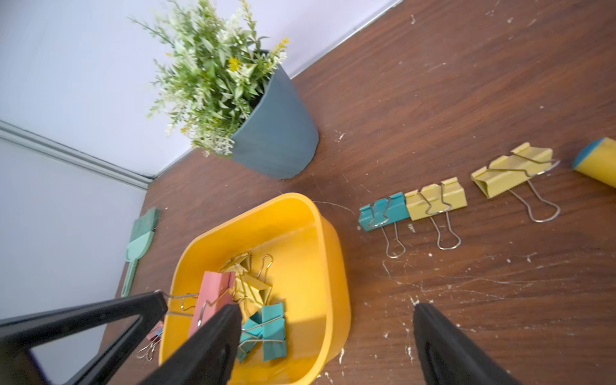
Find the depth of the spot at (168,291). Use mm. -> It's roughly 412 millimetres from the lens.
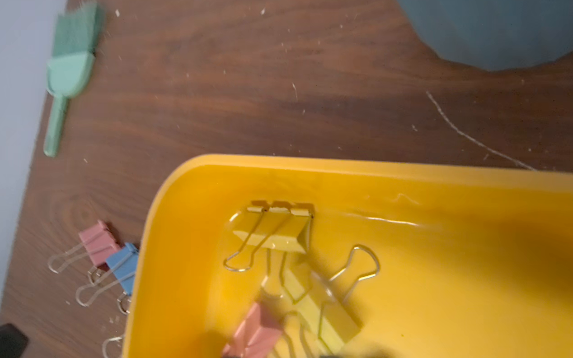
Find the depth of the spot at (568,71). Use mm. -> It's roughly 163 millimetres from the lens.
